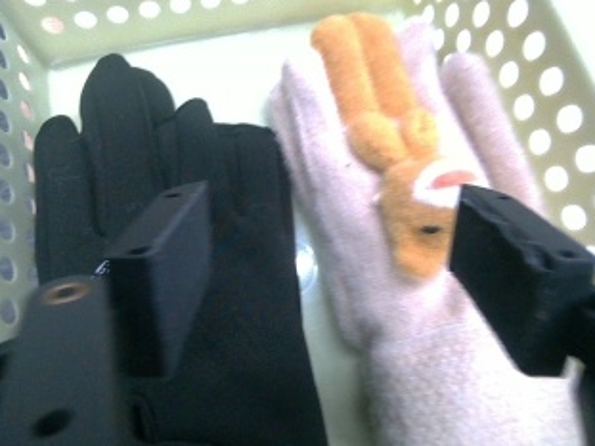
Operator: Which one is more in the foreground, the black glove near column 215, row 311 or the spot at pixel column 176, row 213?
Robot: The spot at pixel column 176, row 213 is nearer.
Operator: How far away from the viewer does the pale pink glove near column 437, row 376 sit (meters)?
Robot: 0.133 m from the camera.
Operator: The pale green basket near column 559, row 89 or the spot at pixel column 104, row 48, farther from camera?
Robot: My answer is the spot at pixel column 104, row 48.
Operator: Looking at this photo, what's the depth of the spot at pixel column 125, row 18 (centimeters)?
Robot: It's about 20.1 cm away.
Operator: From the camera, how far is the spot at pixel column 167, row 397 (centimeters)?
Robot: The spot at pixel column 167, row 397 sits about 13.7 cm away.
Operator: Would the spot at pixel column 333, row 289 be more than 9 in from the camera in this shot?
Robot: no
